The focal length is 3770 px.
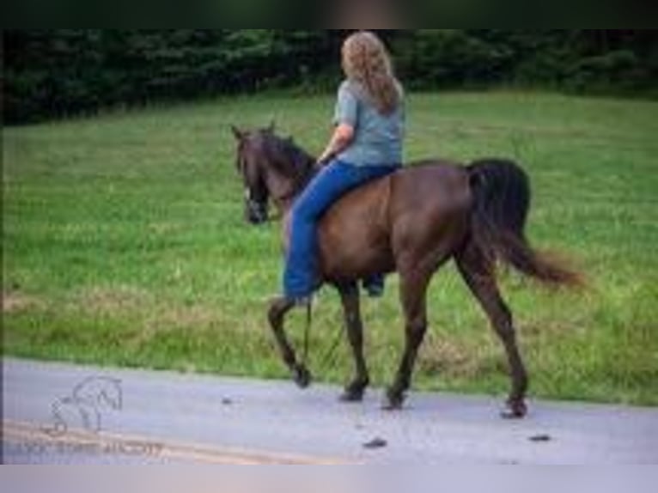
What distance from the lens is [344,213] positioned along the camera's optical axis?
13.8m

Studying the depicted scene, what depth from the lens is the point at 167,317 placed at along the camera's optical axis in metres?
14.9

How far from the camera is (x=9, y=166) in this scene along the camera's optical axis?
15.2m

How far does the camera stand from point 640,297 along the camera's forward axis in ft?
44.5

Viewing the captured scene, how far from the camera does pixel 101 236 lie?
15057mm

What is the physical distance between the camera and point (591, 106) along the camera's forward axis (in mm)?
13785

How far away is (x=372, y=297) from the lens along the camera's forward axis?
14033 millimetres

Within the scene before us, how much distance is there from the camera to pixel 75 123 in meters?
15.1

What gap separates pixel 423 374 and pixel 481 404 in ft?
1.02

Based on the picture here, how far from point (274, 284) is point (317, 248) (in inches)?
17.4

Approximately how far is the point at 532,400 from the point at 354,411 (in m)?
0.66

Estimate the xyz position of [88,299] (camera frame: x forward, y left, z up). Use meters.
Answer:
(15.17, 0.97, -0.21)

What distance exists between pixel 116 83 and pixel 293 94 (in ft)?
3.31

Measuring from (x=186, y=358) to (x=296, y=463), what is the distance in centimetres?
160

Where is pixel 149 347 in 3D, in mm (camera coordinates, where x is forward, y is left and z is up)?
(15011, 717, -402)

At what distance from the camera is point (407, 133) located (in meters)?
13.7

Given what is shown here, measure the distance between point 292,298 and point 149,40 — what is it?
1.24 meters

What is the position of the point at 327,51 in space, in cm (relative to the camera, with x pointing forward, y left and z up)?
(1397, 0, 72)
